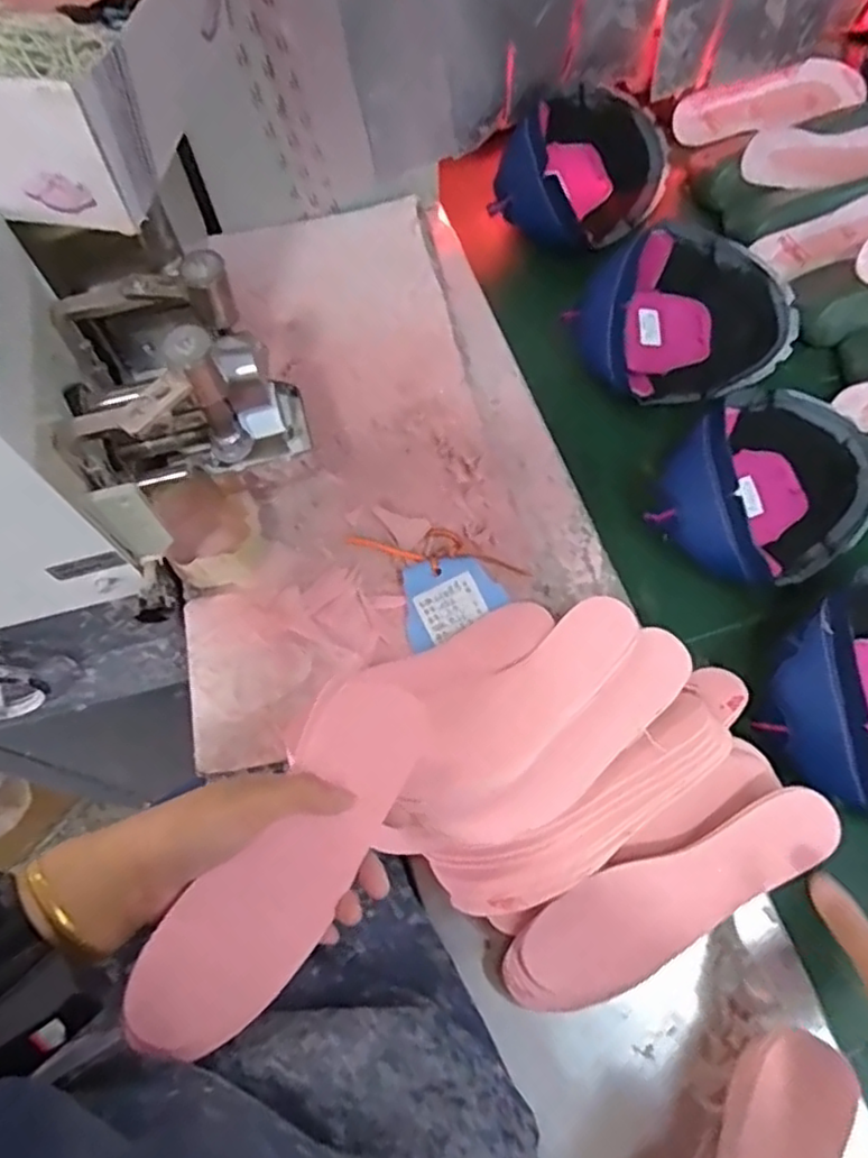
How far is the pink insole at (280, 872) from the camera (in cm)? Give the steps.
Edge pixels: (414, 697), (149, 1054)
Real size ≈ 25.1 cm
Apparent size = √((414 - 149)² + (1054 - 697)²) = 445 px
Focal length ≈ 730 px
Distance from the camera = focal length × real size / apparent size = 730 × 25.1 / 445 = 41.2 cm
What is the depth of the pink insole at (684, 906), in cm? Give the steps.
Edge pixels: (508, 994), (827, 803)
Real size ≈ 24.7 cm
Apparent size = √((827 - 508)² + (994 - 803)²) = 372 px
Distance from the camera = focal length × real size / apparent size = 730 × 24.7 / 372 = 48.5 cm
